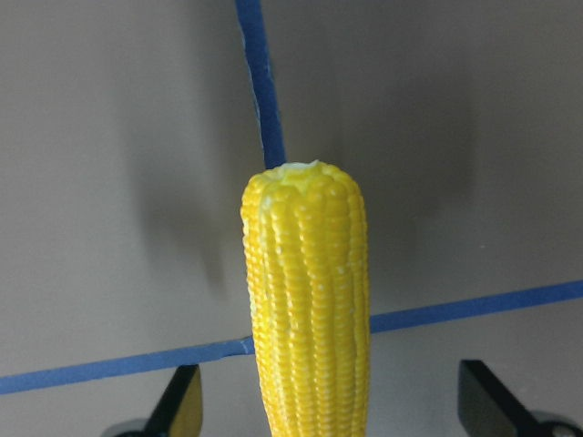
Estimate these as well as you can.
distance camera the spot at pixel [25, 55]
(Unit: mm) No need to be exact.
172 mm.
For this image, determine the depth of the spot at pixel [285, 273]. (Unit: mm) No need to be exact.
165 mm.
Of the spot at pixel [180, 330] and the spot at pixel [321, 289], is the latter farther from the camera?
No.
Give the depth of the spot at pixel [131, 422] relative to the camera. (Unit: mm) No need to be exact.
229 mm.
